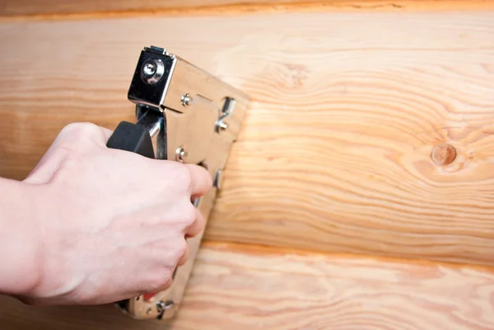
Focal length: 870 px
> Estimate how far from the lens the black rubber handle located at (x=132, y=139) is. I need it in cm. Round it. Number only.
48
